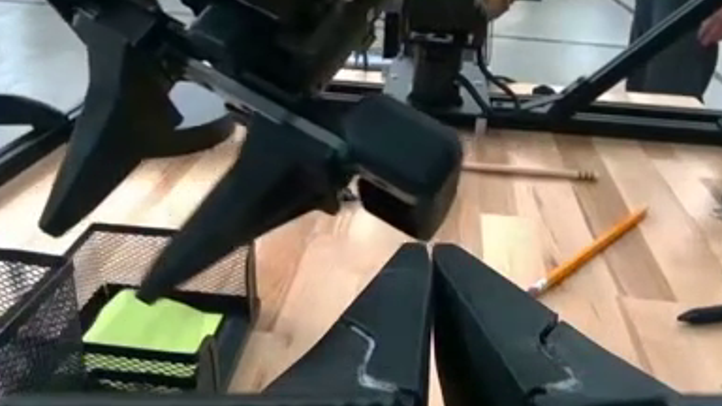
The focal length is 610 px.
- the orange pencil offset from gripper (L/R): 11.4 centimeters right
- depth at the orange pencil: 43.8 centimeters
